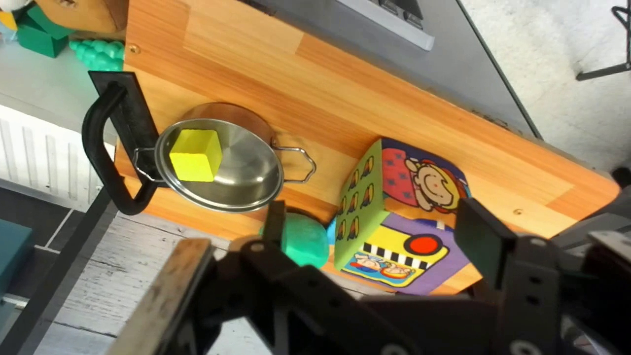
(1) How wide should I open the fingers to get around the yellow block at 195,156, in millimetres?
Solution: Maybe 39 millimetres.
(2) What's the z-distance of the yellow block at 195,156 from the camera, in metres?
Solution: Roughly 0.268 metres.
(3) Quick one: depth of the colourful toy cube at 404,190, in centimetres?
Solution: The camera is 23.9 centimetres from the colourful toy cube at 404,190.
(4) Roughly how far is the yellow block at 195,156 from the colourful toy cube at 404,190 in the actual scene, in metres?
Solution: Around 0.152 metres, point to point.
